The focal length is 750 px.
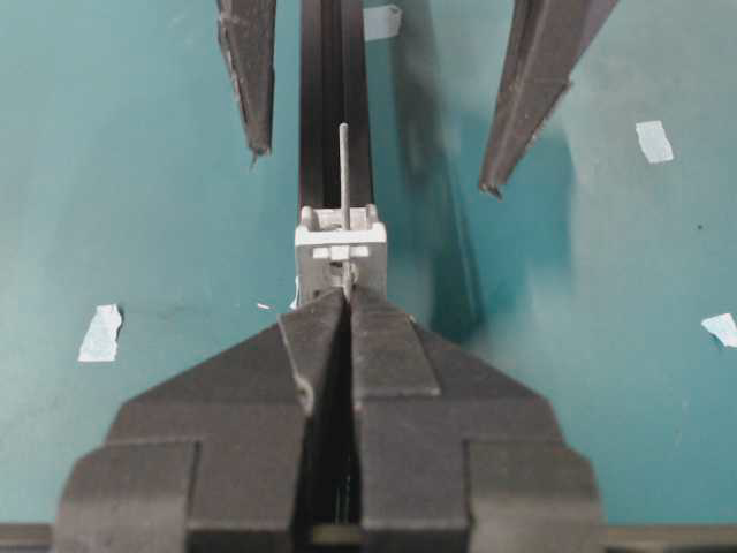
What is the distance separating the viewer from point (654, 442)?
19.9 centimetres

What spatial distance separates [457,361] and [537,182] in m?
0.16

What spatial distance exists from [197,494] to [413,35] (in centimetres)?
24.4

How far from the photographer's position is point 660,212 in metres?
0.24

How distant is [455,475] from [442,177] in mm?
183

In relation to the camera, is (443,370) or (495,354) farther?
(495,354)

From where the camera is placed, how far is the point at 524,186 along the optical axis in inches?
9.59

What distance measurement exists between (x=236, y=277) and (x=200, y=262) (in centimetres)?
1.3

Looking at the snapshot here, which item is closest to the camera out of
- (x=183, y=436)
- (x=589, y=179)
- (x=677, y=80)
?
(x=183, y=436)

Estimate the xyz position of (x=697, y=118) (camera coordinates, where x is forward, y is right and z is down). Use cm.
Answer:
(25.9, 11.6, -5.9)

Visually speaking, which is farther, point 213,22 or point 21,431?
point 213,22

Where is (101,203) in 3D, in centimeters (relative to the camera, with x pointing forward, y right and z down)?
(24.0, -8.4, -2.7)

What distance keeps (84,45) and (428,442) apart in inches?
9.99

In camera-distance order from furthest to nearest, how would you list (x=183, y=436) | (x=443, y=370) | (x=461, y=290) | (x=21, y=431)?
1. (x=461, y=290)
2. (x=21, y=431)
3. (x=443, y=370)
4. (x=183, y=436)

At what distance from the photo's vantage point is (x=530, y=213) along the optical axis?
23.8cm

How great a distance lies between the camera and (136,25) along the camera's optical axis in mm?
284

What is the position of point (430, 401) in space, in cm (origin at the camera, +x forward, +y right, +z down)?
(8.3, 0.7, 1.3)

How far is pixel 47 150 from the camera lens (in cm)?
25.1

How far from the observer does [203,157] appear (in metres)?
0.25

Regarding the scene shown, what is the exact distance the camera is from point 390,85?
0.879 feet

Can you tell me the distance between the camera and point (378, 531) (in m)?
0.07

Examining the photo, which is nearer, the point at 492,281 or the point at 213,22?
the point at 492,281

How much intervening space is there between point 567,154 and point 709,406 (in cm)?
9.4
